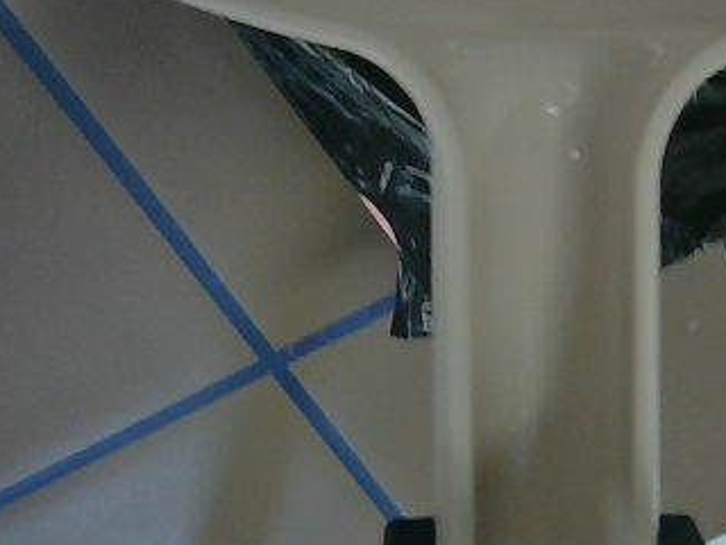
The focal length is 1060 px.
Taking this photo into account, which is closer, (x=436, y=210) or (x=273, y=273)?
(x=436, y=210)

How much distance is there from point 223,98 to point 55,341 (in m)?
0.161

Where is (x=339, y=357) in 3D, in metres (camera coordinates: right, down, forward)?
(-0.012, 0.044, 0.555)

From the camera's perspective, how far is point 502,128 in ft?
0.487

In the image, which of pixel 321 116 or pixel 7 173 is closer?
pixel 321 116

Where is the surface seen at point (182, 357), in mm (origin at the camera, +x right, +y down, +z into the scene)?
(-92, 44, 557)

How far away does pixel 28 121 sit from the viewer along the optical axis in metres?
0.496

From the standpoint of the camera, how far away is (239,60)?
478 mm

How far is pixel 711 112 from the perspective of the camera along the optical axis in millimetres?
398

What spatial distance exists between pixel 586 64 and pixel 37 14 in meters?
0.373

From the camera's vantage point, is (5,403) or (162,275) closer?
(162,275)

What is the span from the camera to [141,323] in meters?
0.548

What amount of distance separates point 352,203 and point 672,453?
0.236m

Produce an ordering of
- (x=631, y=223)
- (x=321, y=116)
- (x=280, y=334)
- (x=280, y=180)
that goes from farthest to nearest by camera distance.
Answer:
1. (x=280, y=334)
2. (x=280, y=180)
3. (x=321, y=116)
4. (x=631, y=223)

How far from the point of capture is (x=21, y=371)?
0.564 metres

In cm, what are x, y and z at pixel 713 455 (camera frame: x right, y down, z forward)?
(19.9, 10.4, 58.4)

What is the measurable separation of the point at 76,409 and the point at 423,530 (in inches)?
17.96

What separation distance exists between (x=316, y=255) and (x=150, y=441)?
0.149m

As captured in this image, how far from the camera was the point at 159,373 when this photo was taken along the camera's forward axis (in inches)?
22.15

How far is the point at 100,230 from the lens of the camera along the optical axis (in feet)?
1.714

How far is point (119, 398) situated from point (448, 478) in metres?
0.448

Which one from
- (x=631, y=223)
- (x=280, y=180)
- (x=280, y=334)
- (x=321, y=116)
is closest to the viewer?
(x=631, y=223)

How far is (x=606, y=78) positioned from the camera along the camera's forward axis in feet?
0.486
